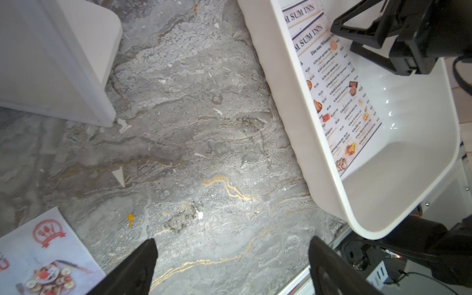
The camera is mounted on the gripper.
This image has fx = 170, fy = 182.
The fingertips would come level with the DIM SUM INN menu at pixel (349, 119) after a forward move of 195 mm.
Relative to my fingers, the DIM SUM INN menu at pixel (349, 119) is on my right.
In the gripper's frame, the DIM SUM INN menu at pixel (349, 119) sits relative to its pointing line, up or down, at 11 mm up.
